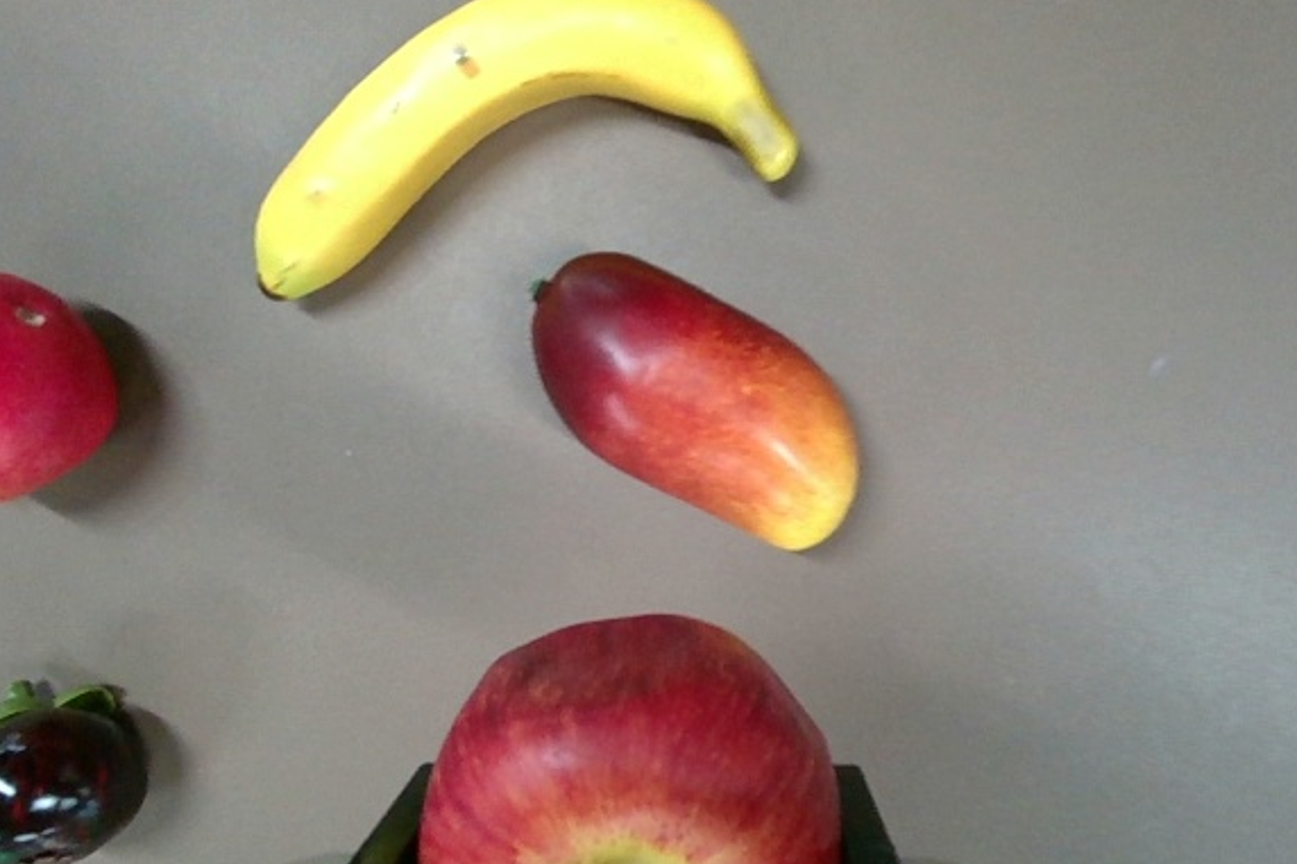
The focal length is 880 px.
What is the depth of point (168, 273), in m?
0.333
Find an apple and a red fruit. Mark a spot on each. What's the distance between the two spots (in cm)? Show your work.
Apple: at (629, 822), depth ≈ 11.6 cm
Red fruit: at (39, 388), depth ≈ 28.7 cm
Offset in the image plane ≈ 22.2 cm
Depth offset = 28.7 − 11.6 = 17.1 cm
Distance = √(offset in the image plane² + depth offset²) = √(22.2² + 17.1²) = 28.0 cm
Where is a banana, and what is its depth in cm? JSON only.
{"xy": [613, 32], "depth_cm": 27.9}
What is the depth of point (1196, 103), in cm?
29.7
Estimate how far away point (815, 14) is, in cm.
30.6
